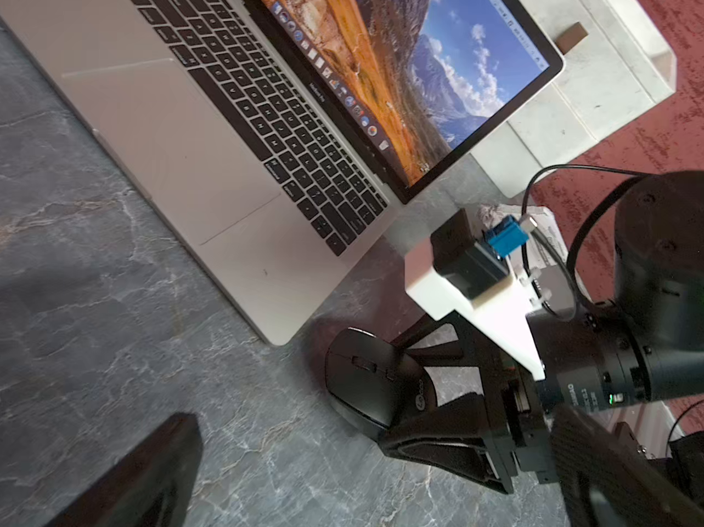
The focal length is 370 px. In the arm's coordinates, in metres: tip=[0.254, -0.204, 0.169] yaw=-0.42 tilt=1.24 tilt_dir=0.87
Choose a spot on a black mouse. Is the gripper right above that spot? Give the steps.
Black mouse: at (382, 388)
Going straight down, the gripper lands at: (188, 480)
Error right in the picture ~ 0.094 m
Error up in the picture ~ 0.049 m
Picture right, in the arm's axes = (cos(yaw), sin(yaw)) = (cos(-0.42), sin(-0.42)) = (0.913, -0.408)
Picture up, in the arm's axes = (-sin(yaw), cos(yaw)) = (0.408, 0.913)
Move = error right * picture right + error up * picture up = 0.094 * (0.913, -0.408) + 0.049 * (0.408, 0.913) = (0.106, 0.006) m
Target = tip + move = (0.254, -0.204) + (0.106, 0.006) = (0.360, -0.198) m
Length of the move = sqrt(0.106**2 + 0.006**2) = 0.106 m
Lined up (within 0.02 m)? 0.106 >= 0.02, so no
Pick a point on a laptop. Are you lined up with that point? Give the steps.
Laptop: at (279, 91)
Going straight down, the gripper lands at: (188, 480)
Error right in the picture ~ -0.008 m (as if seen from straight overhead; perspective puts the point's pixel right of the landing spot)
Error up in the picture ~ 0.302 m
Picture right, in the arm's axes = (cos(yaw), sin(yaw)) = (cos(-0.42), sin(-0.42)) = (0.913, -0.408)
Picture up, in the arm's axes = (-sin(yaw), cos(yaw)) = (0.408, 0.913)
Move = error right * picture right + error up * picture up = -0.008 * (0.913, -0.408) + 0.302 * (0.408, 0.913) = (0.116, 0.279) m
Target = tip + move = (0.254, -0.204) + (0.116, 0.279) = (0.370, 0.075) m
Length of the move = sqrt(0.116**2 + 0.279**2) = 0.302 m
Lined up (within 0.02 m)? 0.302 >= 0.02, so no
